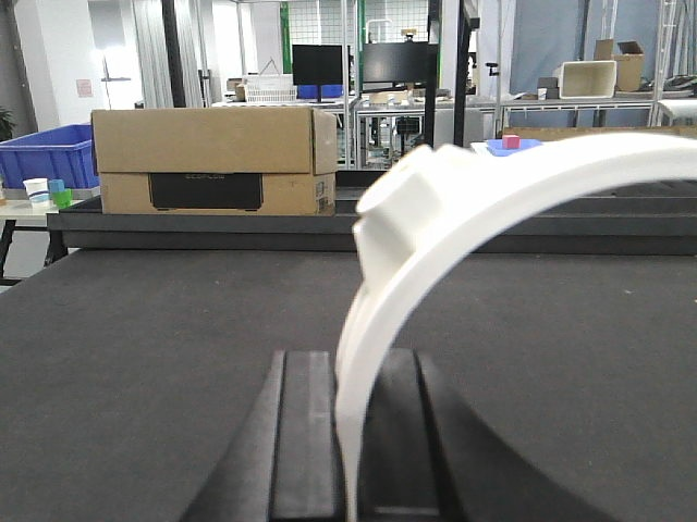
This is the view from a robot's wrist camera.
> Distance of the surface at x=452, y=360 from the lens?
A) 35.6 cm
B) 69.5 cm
B
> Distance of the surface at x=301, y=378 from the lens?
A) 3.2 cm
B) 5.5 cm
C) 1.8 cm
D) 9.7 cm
D
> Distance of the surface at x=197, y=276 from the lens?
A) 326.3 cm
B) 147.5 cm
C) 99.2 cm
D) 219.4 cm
C
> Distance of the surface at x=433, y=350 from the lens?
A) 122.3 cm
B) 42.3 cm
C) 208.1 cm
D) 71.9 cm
D
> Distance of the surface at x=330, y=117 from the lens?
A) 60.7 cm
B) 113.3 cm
B
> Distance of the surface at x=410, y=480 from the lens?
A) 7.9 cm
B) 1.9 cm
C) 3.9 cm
A
